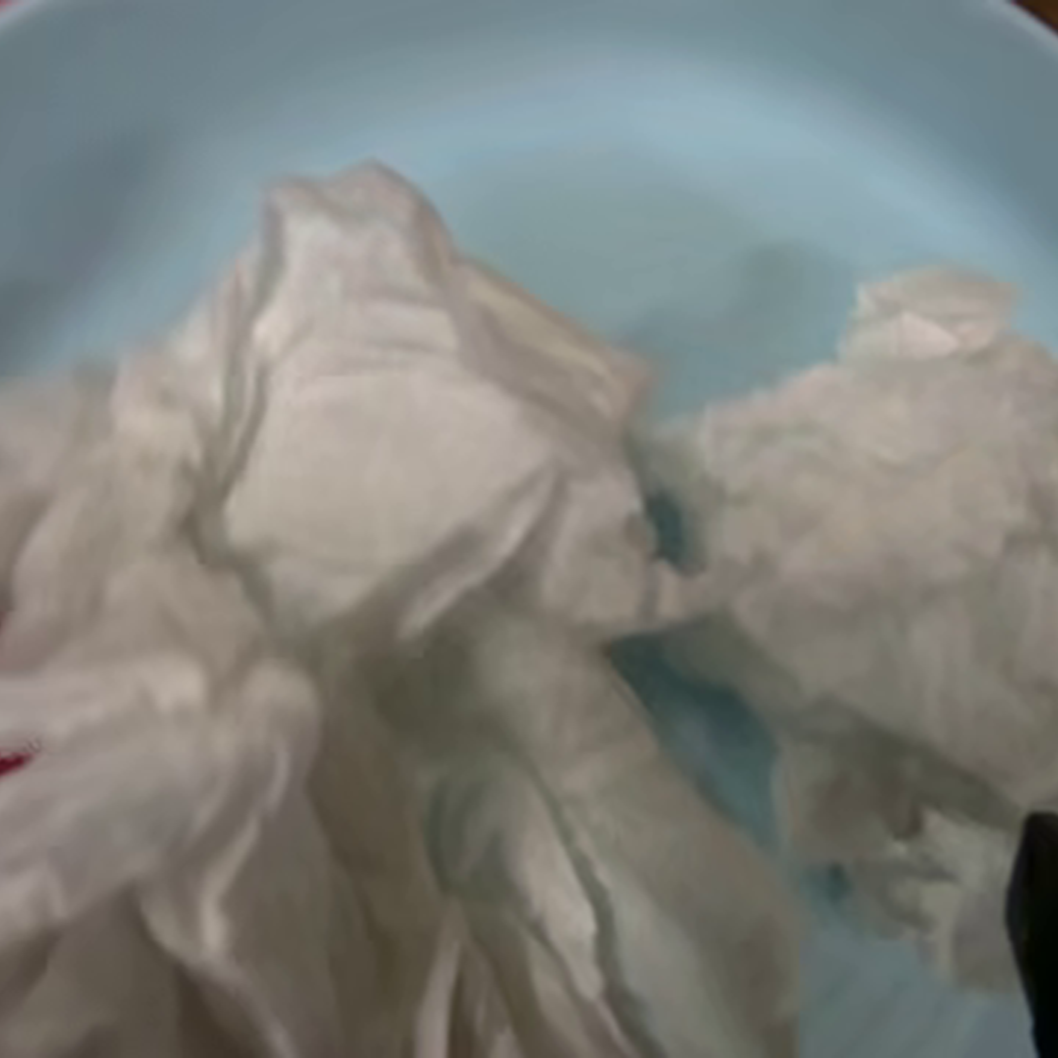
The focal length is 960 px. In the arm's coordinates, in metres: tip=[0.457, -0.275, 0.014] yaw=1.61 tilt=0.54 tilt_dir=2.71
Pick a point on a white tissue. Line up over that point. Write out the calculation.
White tissue: at (953, 633)
Spot straight below the gripper: (603, 869)
Offset right in the image ≈ 0.034 m
Offset up in the image ≈ 0.024 m
Image right, in the arm's axes = (cos(yaw), sin(yaw)) = (cos(1.61), sin(1.61)) = (-0.039, 0.999)
Image up, in the arm's axes = (-sin(yaw), cos(yaw)) = (-0.999, -0.039)
Move = offset right * image right + offset up * image up = 0.034 * (-0.039, 0.999) + 0.024 * (-0.999, -0.039) = (-0.025, 0.033) m
Target = tip + move = (0.457, -0.275) + (-0.025, 0.033) = (0.432, -0.242) m
Length of the move = sqrt((-0.025)^2 + 0.033^2) = 0.041 m
Already lined up (within 0.02 m)? 0.041 >= 0.02, so no
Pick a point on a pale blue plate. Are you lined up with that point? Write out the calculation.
Pale blue plate: at (700, 160)
Spot straight below the gripper: (603, 869)
Offset right in the image ≈ 0.015 m
Offset up in the image ≈ 0.078 m
Image right, in the arm's axes = (cos(yaw), sin(yaw)) = (cos(1.61), sin(1.61)) = (-0.039, 0.999)
Image up, in the arm's axes = (-sin(yaw), cos(yaw)) = (-0.999, -0.039)
Move = offset right * image right + offset up * image up = 0.015 * (-0.039, 0.999) + 0.078 * (-0.999, -0.039) = (-0.079, 0.012) m
Target = tip + move = (0.457, -0.275) + (-0.079, 0.012) = (0.378, -0.263) m
Length of the move = sqrt((-0.079)^2 + 0.012^2) = 0.080 m
Lined up (within 0.02 m)? 0.080 >= 0.02, so no
